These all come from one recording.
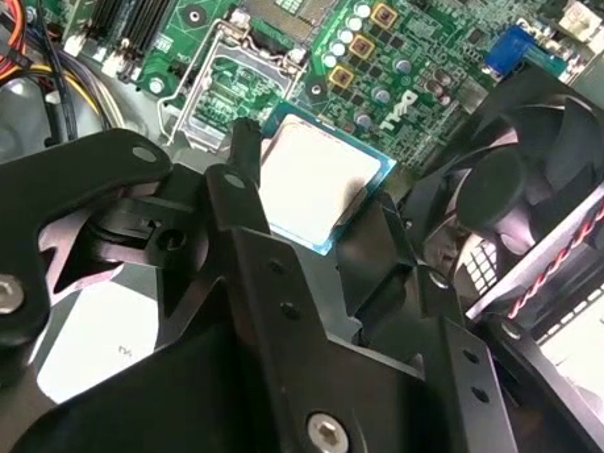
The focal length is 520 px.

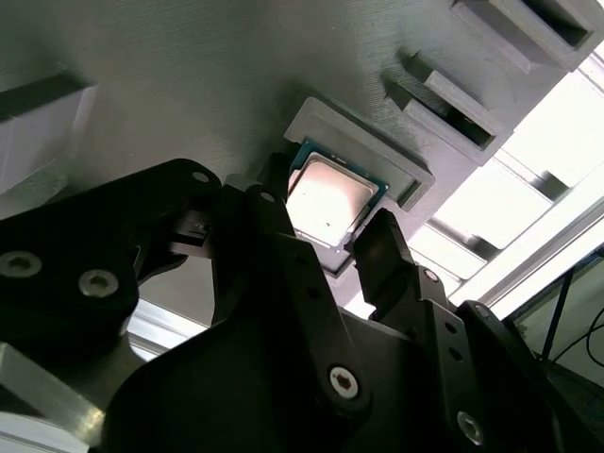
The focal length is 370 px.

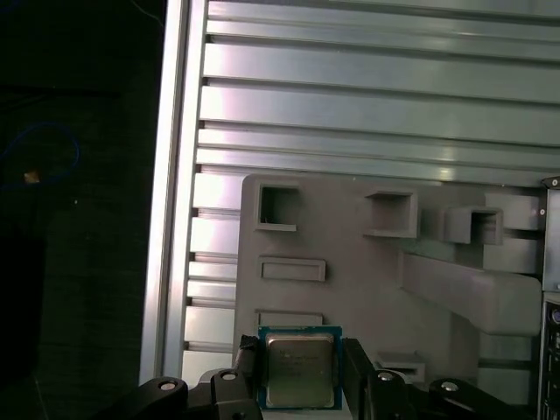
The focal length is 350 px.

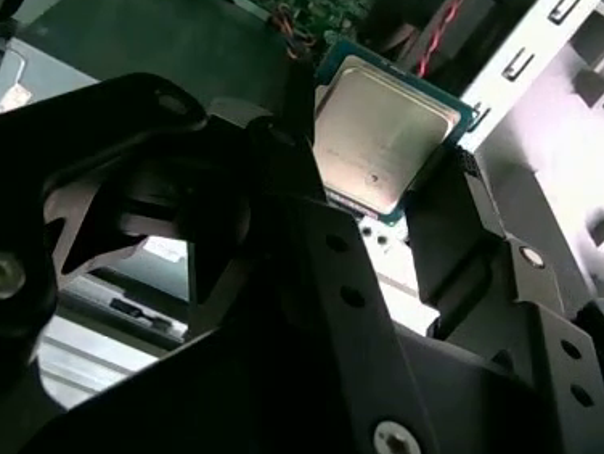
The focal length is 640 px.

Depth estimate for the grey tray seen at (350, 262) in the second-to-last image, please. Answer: 30.5 centimetres.
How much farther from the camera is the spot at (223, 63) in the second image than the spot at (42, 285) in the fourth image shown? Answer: 6.5 centimetres.
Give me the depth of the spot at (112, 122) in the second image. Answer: 14.5 centimetres.
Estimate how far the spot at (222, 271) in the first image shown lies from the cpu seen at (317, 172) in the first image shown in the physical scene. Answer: 6.6 centimetres.
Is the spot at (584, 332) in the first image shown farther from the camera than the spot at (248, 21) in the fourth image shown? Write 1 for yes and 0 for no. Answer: 0
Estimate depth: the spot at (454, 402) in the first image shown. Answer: 8.3 centimetres.
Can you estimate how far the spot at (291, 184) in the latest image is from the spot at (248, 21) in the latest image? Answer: 26.9 centimetres.
